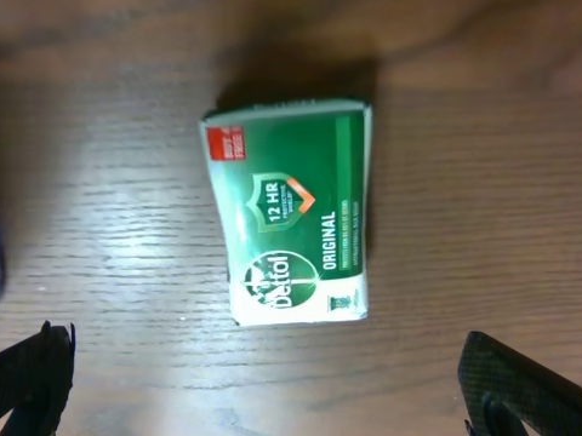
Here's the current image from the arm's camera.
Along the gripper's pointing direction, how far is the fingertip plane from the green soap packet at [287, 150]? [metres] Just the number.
0.052
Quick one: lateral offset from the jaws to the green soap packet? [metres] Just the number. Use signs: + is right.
0.007
